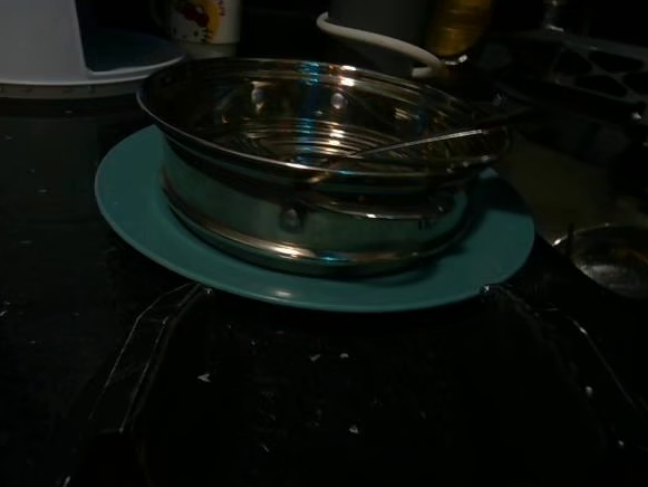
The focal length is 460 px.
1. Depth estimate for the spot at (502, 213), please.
approx. 235mm
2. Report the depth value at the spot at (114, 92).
approx. 374mm
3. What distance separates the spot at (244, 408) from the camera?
approx. 139mm
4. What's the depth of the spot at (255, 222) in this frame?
approx. 174mm
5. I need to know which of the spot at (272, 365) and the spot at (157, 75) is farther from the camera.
the spot at (157, 75)
